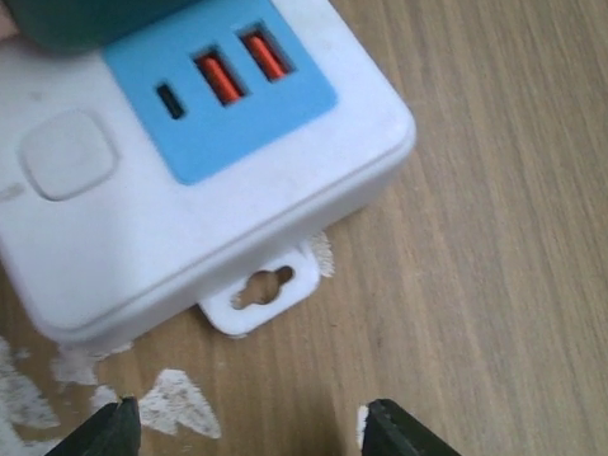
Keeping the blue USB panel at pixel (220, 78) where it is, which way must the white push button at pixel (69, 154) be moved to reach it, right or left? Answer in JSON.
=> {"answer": "right"}
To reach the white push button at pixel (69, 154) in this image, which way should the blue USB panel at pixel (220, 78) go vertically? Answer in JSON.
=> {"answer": "down"}
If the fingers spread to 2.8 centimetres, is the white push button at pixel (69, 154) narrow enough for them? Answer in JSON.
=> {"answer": true}
